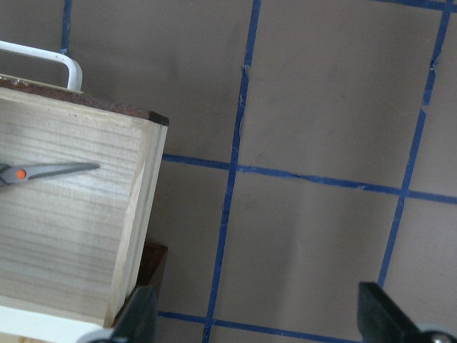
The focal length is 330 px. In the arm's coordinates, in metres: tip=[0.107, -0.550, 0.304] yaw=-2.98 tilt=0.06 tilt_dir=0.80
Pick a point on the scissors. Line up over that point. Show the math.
Scissors: at (16, 174)
Spot straight below the gripper: (250, 184)
Offset right in the image ~ -0.250 m
Offset up in the image ~ 0.034 m
Image right, in the arm's axes = (cos(yaw), sin(yaw)) = (cos(-2.98), sin(-2.98)) = (-0.987, -0.161)
Image up, in the arm's axes = (-sin(yaw), cos(yaw)) = (0.161, -0.987)
Move = offset right * image right + offset up * image up = -0.250 * (-0.987, -0.161) + 0.034 * (0.161, -0.987) = (0.252, 0.007) m
Goal = tip + move = (0.107, -0.550) + (0.252, 0.007) = (0.359, -0.543) m
Distance to move = sqrt(0.252**2 + 0.007**2) = 0.252 m
Lined up to begin with (within 0.02 m)? 0.252 >= 0.02, so no
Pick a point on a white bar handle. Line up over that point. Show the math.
White bar handle: at (75, 73)
Spot straight below the gripper: (250, 184)
Offset right in the image ~ -0.167 m
Offset up in the image ~ 0.134 m
Image right, in the arm's axes = (cos(yaw), sin(yaw)) = (cos(-2.98), sin(-2.98)) = (-0.987, -0.161)
Image up, in the arm's axes = (-sin(yaw), cos(yaw)) = (0.161, -0.987)
Move = offset right * image right + offset up * image up = -0.167 * (-0.987, -0.161) + 0.134 * (0.161, -0.987) = (0.186, -0.105) m
Goal = tip + move = (0.107, -0.550) + (0.186, -0.105) = (0.293, -0.655) m
Distance to move = sqrt(0.186**2 + (-0.105)**2) = 0.214 m
Lined up to begin with (within 0.02 m)? 0.214 >= 0.02, so no
